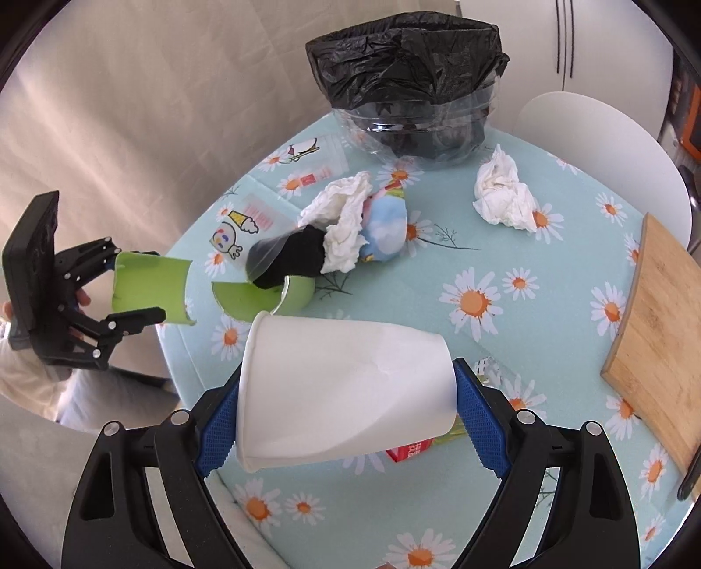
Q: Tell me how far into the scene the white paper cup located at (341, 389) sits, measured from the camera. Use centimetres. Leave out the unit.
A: 9.5
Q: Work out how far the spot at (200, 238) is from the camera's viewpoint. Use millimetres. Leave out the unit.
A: 399
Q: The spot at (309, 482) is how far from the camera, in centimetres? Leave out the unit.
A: 19.6
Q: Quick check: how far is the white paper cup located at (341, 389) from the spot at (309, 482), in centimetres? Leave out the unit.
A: 17.2
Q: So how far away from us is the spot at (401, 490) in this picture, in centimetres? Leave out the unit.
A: 17.3
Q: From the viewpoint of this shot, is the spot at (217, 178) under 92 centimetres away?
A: Yes.
